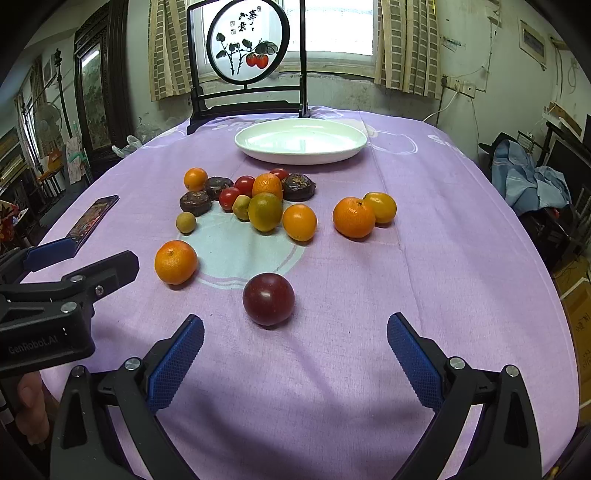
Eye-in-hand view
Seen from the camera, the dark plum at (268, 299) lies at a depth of 15.3 cm.
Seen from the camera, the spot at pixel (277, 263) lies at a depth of 21.7 cm.
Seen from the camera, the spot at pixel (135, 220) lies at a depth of 27.6 cm.
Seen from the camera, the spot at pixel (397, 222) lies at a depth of 25.6 cm.
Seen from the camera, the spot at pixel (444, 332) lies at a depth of 15.6 cm.
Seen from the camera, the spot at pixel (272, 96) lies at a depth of 105.3 cm.
